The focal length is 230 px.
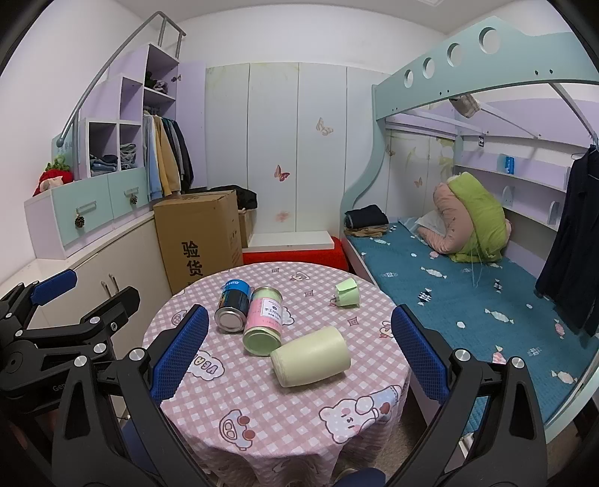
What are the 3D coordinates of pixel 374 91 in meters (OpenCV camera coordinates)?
(0.618, -1.233, 1.528)

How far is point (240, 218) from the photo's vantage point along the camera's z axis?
62.06 inches

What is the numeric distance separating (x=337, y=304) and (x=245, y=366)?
0.839 ft

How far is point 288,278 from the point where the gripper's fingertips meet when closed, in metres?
0.513

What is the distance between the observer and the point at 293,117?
5.389ft

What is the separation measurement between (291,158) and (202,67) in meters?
1.131

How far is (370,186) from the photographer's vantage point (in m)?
1.865

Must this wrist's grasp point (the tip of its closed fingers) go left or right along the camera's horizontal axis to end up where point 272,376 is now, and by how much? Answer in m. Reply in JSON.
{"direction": "left", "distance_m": 0.046}

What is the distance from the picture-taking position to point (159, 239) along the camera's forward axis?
1.184 m

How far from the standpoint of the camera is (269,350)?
0.364 metres

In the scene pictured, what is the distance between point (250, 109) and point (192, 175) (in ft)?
2.290

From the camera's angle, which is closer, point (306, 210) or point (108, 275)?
point (108, 275)

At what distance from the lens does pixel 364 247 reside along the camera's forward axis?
5.038 feet

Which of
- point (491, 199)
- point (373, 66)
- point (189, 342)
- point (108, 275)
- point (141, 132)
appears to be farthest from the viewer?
point (373, 66)

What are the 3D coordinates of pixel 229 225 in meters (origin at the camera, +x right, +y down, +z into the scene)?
(-0.402, -0.089, 1.271)

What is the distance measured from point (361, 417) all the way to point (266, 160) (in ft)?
5.872

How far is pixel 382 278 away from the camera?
1.151 metres

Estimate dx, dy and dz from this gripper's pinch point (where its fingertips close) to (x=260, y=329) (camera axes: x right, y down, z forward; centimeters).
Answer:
(-6.4, 10.7, 22.1)

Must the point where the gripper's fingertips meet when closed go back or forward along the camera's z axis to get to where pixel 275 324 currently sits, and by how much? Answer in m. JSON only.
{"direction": "forward", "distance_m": 0.240}

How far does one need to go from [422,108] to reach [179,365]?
228.1 centimetres

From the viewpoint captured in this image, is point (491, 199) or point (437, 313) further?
point (491, 199)

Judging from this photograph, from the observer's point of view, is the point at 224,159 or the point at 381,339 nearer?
the point at 381,339

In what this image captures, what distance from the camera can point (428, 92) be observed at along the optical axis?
85.5cm

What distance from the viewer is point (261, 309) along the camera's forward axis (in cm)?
39.5

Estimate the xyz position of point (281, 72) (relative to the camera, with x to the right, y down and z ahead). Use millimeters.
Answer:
(-149, -1364, 1493)

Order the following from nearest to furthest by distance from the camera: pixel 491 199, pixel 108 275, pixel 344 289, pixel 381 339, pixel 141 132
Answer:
pixel 381 339
pixel 344 289
pixel 108 275
pixel 141 132
pixel 491 199

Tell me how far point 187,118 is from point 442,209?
2081 millimetres
